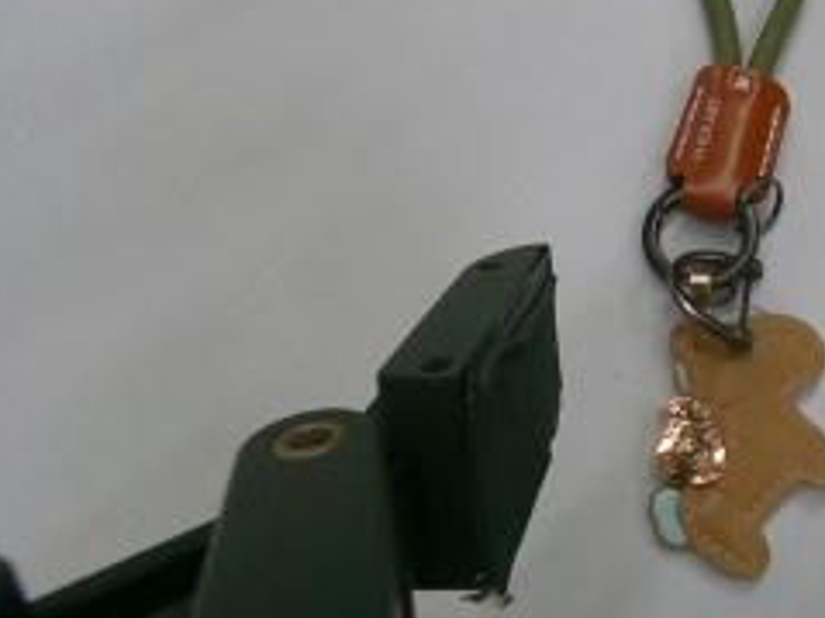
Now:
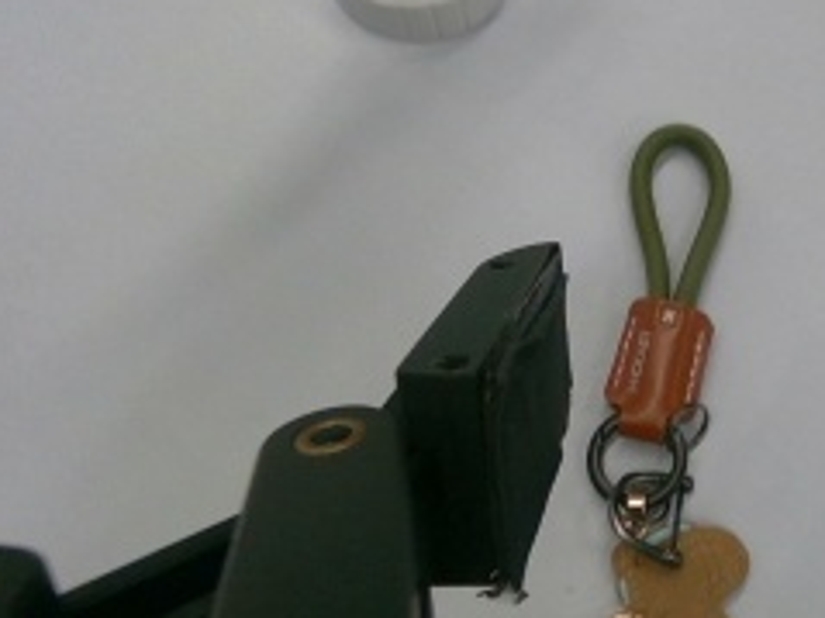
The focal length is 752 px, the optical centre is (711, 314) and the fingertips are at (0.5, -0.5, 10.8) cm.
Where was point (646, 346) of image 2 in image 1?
[715, 114]
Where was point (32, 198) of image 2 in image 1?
out of view
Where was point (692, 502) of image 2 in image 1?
[762, 288]
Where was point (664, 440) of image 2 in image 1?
[733, 216]
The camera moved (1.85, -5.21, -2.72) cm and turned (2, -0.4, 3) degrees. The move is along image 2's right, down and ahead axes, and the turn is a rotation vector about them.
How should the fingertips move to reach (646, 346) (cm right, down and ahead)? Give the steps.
In image 1: (715, 114)
Lens distortion: small
Without the rotation = (715, 114) rotated by (-2, 0.4, -3) degrees = (710, 142)
Parallax in y = 142 - 346 = -204 px
Pixels from centre = 142 - 314 = -172 px
Depth = (focal length * move down - pixels from centre * move ahead) / parallax = (752 * (-5.21) - (-172) * (-2.72)) / (-204) = (-3917.92 - 467.84) / (-204) = -4385.76 / (-204) = 21.5 cm
Right of the camera = (x - centre x) * depth / focal length = (646 - 711) * 21.5 / 752 = -1.9 cm
Down from the camera = (y - centre y) * depth / focal length = (346 - 314) * 21.5 / 752 = 0.9 cm
From the fingertips = (right, down, depth) - fingertips = (-1.9, 0.9, 21.5) - (0.5, -0.5, 10.8) = (-2.4, 1.4, 10.7) cm
Between the fingers? no
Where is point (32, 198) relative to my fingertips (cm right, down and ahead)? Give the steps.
In image 1: out of view, so can't triangulate
Depth by eye ≈ 21.3 cm
Right of the camera ≈ -19.4 cm
Down from the camera ≈ -3.3 cm
From the fingertips = (right, down, depth) - fingertips = (-19.4, -3.3, 21.3) - (0.5, -0.5, 10.8) = (-19.9, -2.8, 10.5) cm
Between the fingers? no
